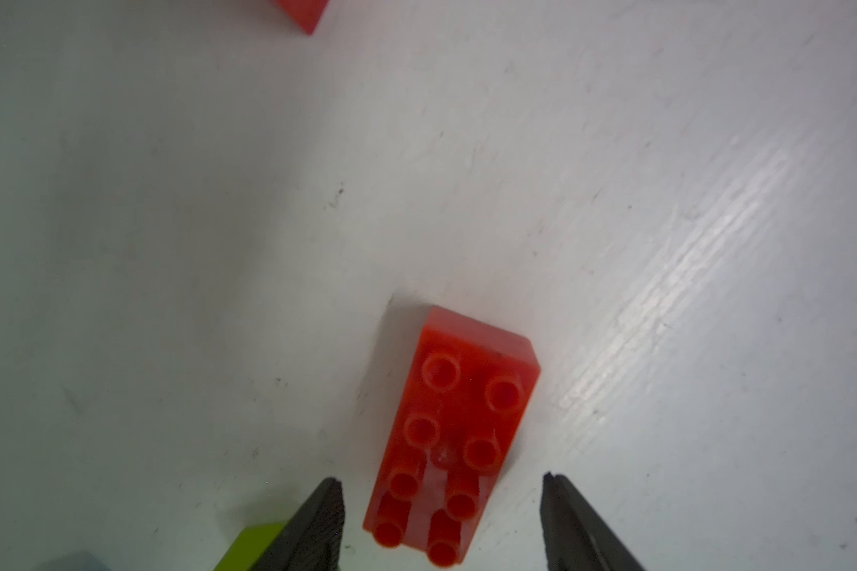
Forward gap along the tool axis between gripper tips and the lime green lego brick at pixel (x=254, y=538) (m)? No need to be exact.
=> That'd be 0.01 m.
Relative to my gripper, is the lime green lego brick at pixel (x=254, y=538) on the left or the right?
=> Left, as far as I can tell.
